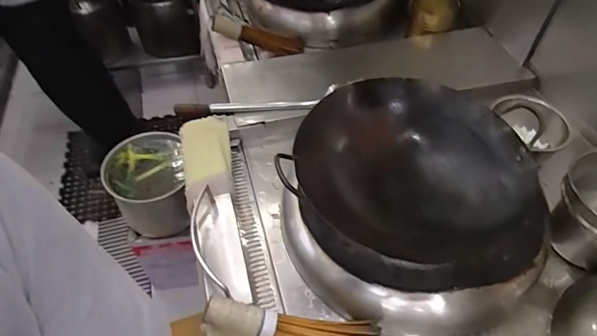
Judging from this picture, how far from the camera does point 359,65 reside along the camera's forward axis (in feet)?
4.398

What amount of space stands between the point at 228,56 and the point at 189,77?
141.2cm

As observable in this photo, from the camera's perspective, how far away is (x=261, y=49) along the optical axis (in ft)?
4.527

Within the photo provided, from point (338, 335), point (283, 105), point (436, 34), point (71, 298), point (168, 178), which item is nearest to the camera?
point (71, 298)

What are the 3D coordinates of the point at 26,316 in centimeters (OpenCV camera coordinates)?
(-13.7, 7.5, 20.6)

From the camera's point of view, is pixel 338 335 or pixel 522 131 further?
pixel 522 131

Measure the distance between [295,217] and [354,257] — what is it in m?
0.241

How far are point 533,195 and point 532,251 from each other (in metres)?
0.101

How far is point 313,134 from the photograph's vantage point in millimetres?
797

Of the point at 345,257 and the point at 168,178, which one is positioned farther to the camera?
the point at 168,178

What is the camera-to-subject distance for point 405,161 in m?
0.864

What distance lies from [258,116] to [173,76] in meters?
1.891

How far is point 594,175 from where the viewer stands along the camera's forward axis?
2.780 feet

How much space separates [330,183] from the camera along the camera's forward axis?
0.795 metres

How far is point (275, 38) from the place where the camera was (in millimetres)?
1358

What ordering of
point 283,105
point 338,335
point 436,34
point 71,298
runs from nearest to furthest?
point 71,298 < point 338,335 < point 283,105 < point 436,34

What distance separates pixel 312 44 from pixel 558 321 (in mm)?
1077

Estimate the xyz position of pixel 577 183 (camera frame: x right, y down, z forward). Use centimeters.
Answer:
(60.6, 3.4, 87.2)

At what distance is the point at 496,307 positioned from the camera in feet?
2.378

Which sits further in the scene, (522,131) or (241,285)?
(522,131)

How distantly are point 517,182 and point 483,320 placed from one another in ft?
0.860

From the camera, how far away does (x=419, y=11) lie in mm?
1396

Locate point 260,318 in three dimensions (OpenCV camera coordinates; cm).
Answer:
(-6.5, 25.4, 68.3)
